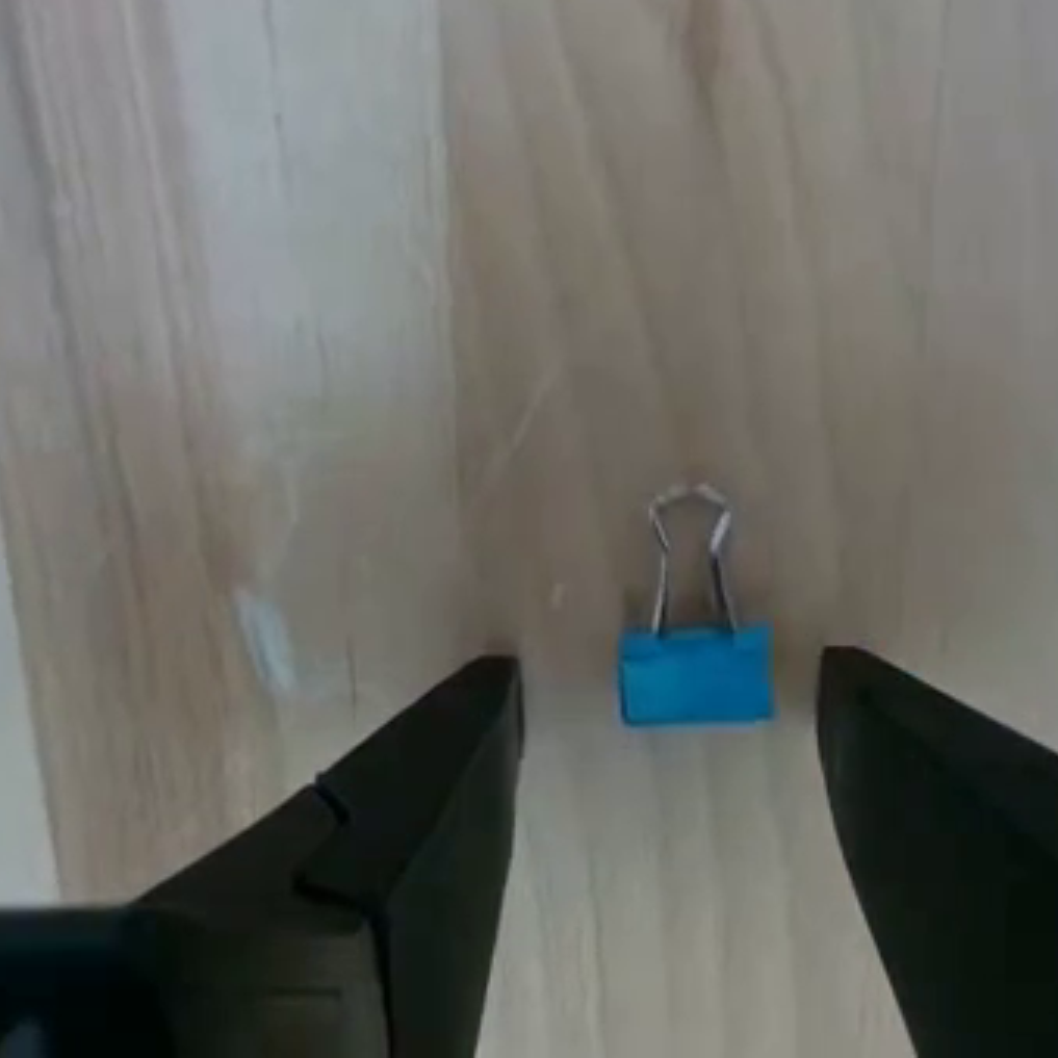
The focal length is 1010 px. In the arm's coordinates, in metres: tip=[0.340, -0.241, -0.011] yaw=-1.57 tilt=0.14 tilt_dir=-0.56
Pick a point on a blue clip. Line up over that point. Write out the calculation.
Blue clip: pixel (694, 675)
Spot straight below the gripper: (657, 683)
Error right in the image ~ 0.003 m
Error up in the image ~ 0.005 m
Image right, in the arm's axes = (cos(yaw), sin(yaw)) = (cos(-1.57), sin(-1.57)) = (0.001, -1.000)
Image up, in the arm's axes = (-sin(yaw), cos(yaw)) = (1.000, 0.001)
Move = error right * image right + error up * image up = 0.003 * (0.001, -1.000) + 0.005 * (1.000, 0.001) = (0.005, -0.003) m
Goal = tip + move = (0.340, -0.241) + (0.005, -0.003) = (0.345, -0.244) m
Distance to move = sqrt(0.005**2 + (-0.003)**2) = 0.006 m
Lined up already (within 0.02 m)? 0.006 < 0.02, so yes
